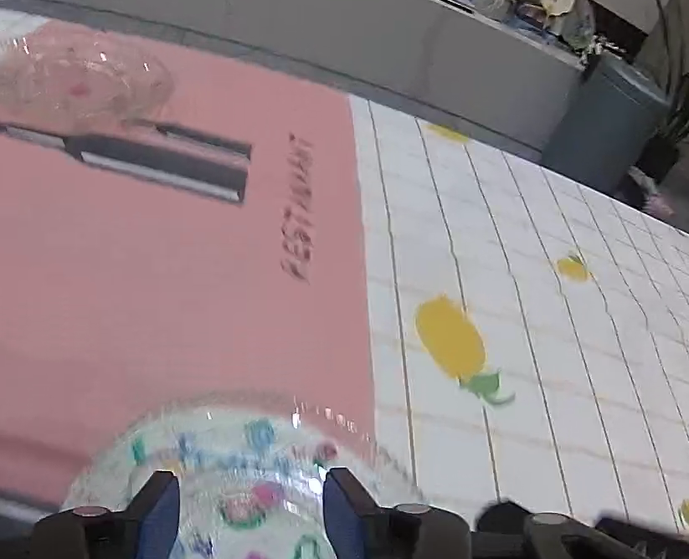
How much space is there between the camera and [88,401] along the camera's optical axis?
241 millimetres

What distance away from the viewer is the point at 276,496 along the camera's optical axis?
0.231m

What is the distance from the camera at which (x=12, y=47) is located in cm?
42.8

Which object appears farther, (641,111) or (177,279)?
(641,111)

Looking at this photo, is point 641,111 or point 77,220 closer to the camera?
point 77,220

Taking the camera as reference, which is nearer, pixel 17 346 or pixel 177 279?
pixel 17 346

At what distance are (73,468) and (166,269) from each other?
0.413 feet

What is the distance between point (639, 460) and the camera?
14.08 inches

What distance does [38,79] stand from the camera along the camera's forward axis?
1.327ft

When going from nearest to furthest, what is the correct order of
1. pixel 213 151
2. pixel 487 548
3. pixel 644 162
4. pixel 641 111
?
pixel 487 548, pixel 213 151, pixel 641 111, pixel 644 162

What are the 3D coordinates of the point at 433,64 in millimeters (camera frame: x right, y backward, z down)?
(256, -1651, -591)

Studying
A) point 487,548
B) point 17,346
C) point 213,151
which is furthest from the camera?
point 213,151

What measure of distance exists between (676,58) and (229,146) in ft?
6.382

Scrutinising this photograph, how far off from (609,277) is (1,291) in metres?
0.465

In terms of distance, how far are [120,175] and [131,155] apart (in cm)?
2.4

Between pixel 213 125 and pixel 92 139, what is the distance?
9.3cm

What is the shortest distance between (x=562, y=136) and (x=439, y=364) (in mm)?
1538

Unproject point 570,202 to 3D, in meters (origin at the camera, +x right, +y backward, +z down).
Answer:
(0.227, -0.595, -0.079)

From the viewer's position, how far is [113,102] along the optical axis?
0.414m

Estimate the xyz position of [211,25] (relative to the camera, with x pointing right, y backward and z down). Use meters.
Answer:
(-0.331, -1.538, -0.679)

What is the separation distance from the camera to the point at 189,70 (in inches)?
19.42

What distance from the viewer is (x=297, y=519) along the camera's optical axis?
0.228 metres

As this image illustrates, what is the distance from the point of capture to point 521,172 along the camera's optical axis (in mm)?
594
